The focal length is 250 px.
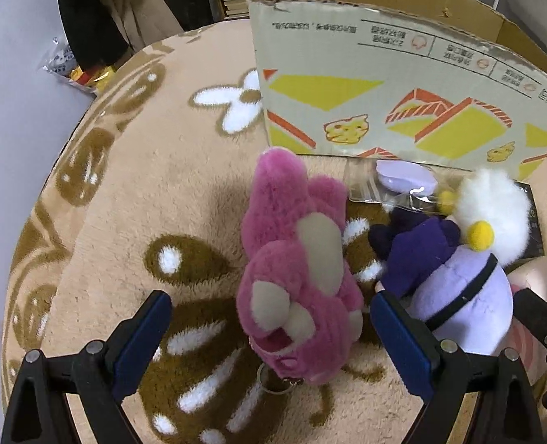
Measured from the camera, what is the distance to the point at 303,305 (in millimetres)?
101

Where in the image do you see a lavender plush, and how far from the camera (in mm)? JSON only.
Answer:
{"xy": [465, 282], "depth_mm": 95}

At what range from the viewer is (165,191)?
17.8 centimetres

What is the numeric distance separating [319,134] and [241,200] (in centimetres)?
6.6

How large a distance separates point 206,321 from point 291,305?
69 mm

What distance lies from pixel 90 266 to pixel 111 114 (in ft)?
0.59

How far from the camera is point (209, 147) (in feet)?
0.61

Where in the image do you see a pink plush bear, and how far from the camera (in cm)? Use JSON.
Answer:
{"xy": [296, 282], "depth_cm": 10.0}

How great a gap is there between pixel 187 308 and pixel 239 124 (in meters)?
0.14

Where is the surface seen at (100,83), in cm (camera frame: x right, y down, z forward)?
(-65.3, -52.4, 69.3)

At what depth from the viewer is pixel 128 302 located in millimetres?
151

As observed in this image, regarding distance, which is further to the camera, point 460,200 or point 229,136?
point 229,136

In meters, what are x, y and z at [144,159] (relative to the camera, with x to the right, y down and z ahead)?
(-0.112, -0.054, 0.196)

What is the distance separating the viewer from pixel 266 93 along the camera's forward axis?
4.89 inches

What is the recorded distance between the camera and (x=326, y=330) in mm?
99

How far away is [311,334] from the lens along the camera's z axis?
0.10 metres

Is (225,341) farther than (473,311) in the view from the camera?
Yes

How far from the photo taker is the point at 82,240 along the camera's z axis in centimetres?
18.2

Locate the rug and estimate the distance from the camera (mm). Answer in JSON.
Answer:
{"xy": [151, 199], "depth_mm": 178}

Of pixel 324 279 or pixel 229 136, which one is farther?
pixel 229 136
